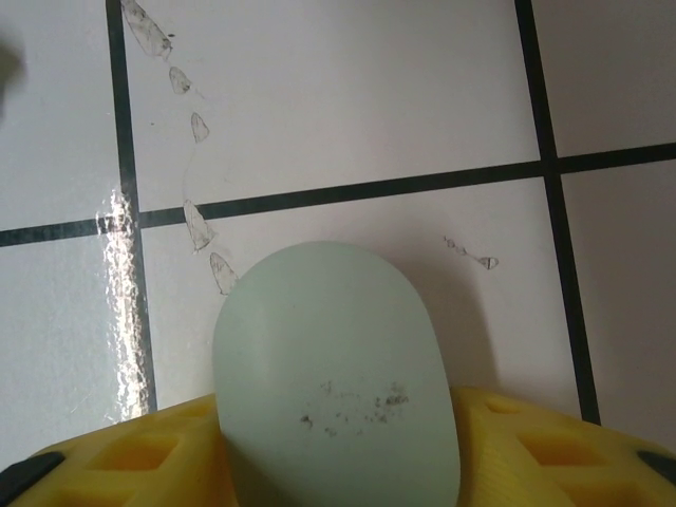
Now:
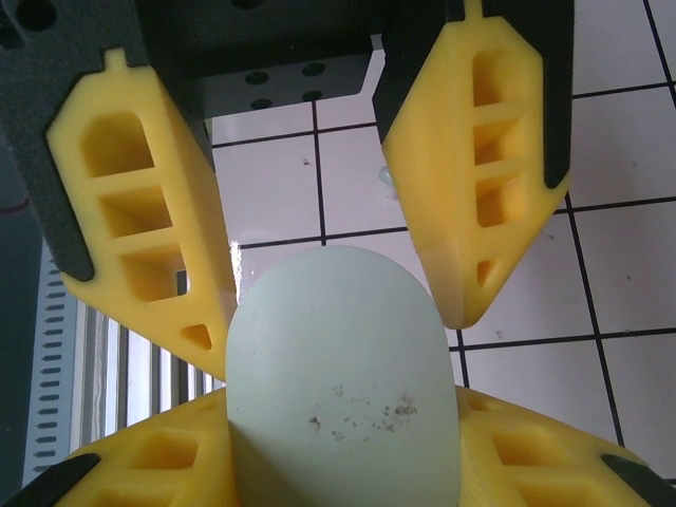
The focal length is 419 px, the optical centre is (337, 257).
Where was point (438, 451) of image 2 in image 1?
on the gripper
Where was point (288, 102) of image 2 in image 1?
out of view
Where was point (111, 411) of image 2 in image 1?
out of view
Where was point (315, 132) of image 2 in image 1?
out of view
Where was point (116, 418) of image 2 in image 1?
out of view
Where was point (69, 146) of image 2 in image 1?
out of view
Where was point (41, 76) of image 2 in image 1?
out of view
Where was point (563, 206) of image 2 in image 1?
[529, 152]
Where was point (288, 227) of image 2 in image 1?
out of view
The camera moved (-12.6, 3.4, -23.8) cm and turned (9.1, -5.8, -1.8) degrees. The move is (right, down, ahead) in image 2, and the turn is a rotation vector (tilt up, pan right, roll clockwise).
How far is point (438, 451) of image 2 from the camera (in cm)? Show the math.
Same point in image 1: it moves with the camera, so can't triangulate
Depth ≈ 6.9 cm
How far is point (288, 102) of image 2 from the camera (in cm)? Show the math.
Same point in image 1: out of view, so can't triangulate
Depth ≈ 12.9 cm
